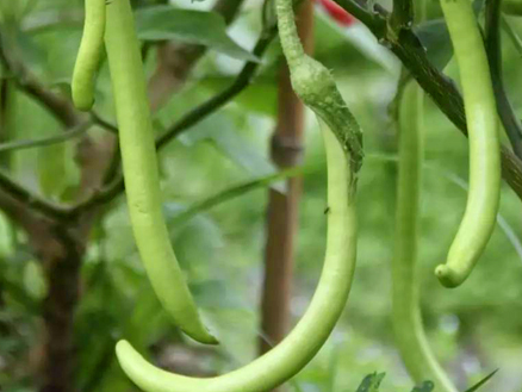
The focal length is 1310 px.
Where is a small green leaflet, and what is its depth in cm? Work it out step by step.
Pixel: (188, 29)
Endpoints: (135, 14), (256, 58)
Size in pixels = sqrt((256 - 135)^2 + (58 - 14)^2) = 129 px
True size ≈ 7.9 cm
Depth = focal length * true size / size in pixels = 1310 * 7.9 / 129 = 80.2 cm
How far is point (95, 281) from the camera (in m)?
1.128
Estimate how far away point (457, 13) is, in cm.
59.2
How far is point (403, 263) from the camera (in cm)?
83.1
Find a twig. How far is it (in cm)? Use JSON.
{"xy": [35, 142], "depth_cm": 84.0}
